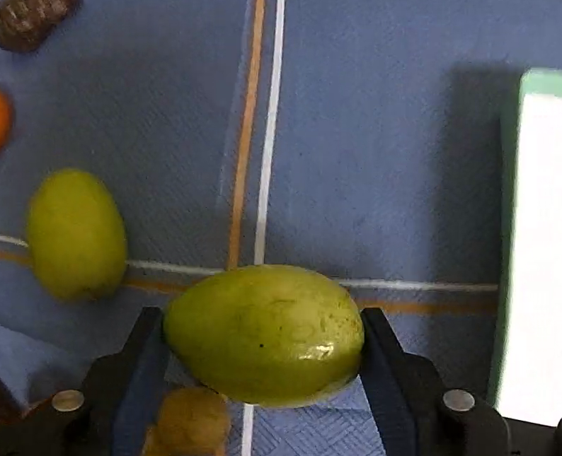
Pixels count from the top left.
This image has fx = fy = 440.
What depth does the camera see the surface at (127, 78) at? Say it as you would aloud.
one hundred seventy-six millimetres
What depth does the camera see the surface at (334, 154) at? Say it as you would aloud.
one hundred fifty-three millimetres
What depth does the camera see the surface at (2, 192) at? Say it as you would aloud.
one hundred seventy-two millimetres
